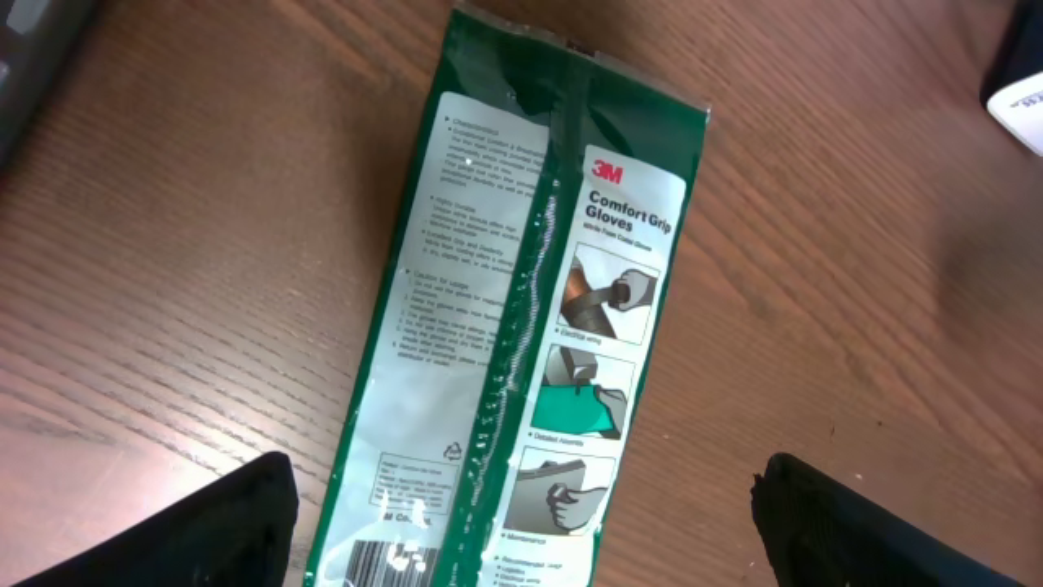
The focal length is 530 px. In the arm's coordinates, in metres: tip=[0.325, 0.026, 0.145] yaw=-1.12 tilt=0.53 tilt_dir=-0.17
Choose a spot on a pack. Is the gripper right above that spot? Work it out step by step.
Pack: pixel (538, 310)
Going straight down, the gripper lands at: (417, 361)
Offset right in the picture ~ 0.053 m
Offset up in the picture ~ 0.022 m
Picture right, in the arm's axes = (cos(yaw), sin(yaw)) = (cos(-1.12), sin(-1.12)) = (0.436, -0.900)
Picture up, in the arm's axes = (-sin(yaw), cos(yaw)) = (0.900, 0.436)
Move = offset right * picture right + offset up * picture up = 0.053 * (0.436, -0.900) + 0.022 * (0.900, 0.436) = (0.043, -0.038) m
Target = tip + move = (0.325, 0.026) + (0.043, -0.038) = (0.368, -0.012) m
Distance to move = sqrt(0.043**2 + (-0.038)**2) = 0.057 m
Lined up (within 0.02 m)? 0.057 >= 0.02, so no
